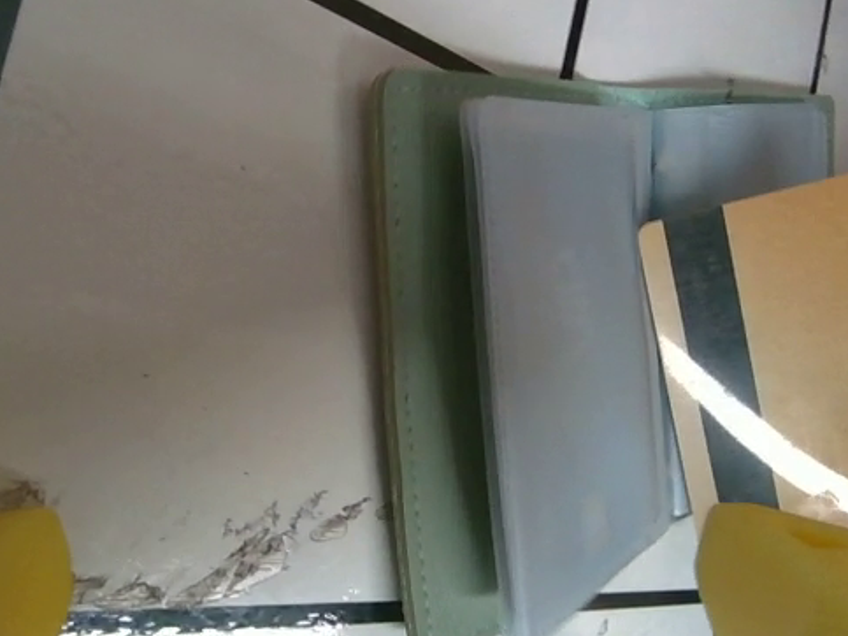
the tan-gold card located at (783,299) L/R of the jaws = right
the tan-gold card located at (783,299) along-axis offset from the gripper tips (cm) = 6.1
